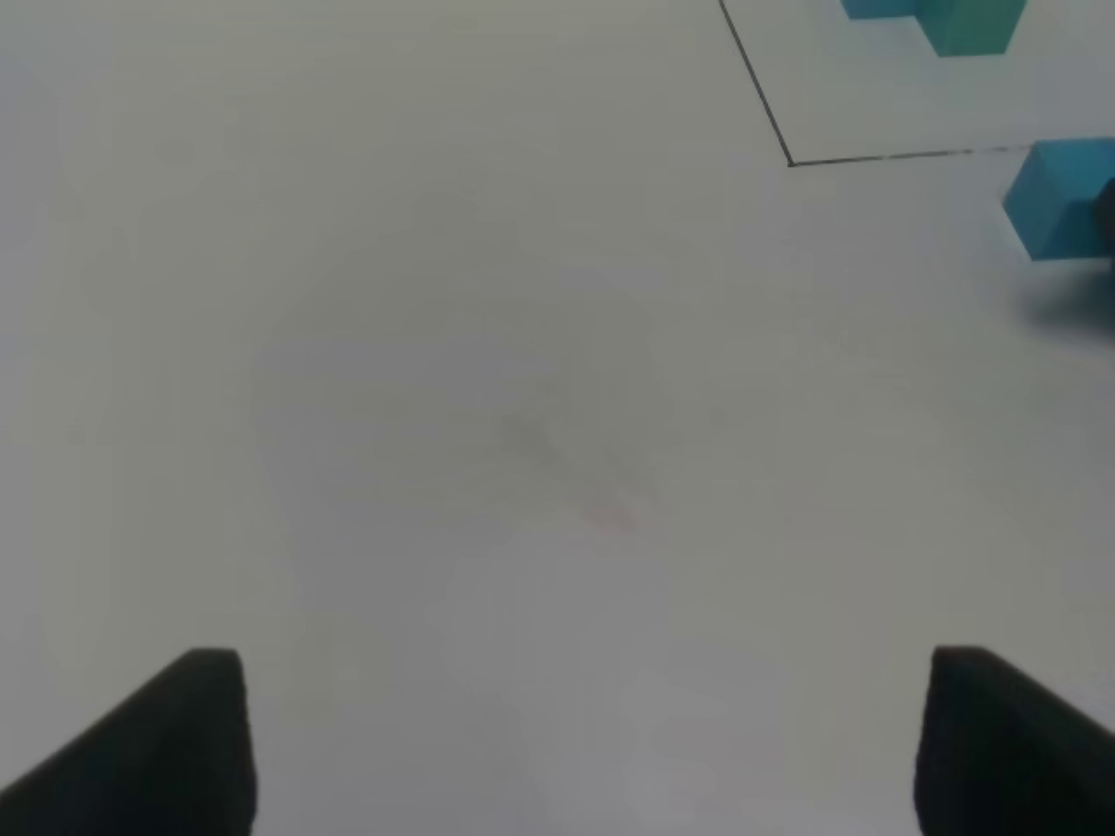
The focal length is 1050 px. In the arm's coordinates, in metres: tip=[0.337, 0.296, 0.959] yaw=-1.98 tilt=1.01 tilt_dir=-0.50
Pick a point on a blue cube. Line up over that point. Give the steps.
Blue cube: at (1063, 195)
Where the gripper would land: below the picture
Offset right in the picture ~ 0.253 m
Offset up in the picture ~ 0.314 m
Picture right, in the arm's axes = (cos(yaw), sin(yaw)) = (cos(-1.98), sin(-1.98)) = (-0.398, -0.917)
Picture up, in the arm's axes = (-sin(yaw), cos(yaw)) = (0.917, -0.398)
Move = offset right * picture right + offset up * picture up = 0.253 * (-0.398, -0.917) + 0.314 * (0.917, -0.398) = (0.187, -0.357) m
New position = tip + move = (0.337, 0.296) + (0.187, -0.357) = (0.524, -0.061) m
Distance to move = sqrt(0.187**2 + (-0.357)**2) = 0.403 m
Lined up before the move (within 0.02 m)? 0.403 >= 0.02, so no
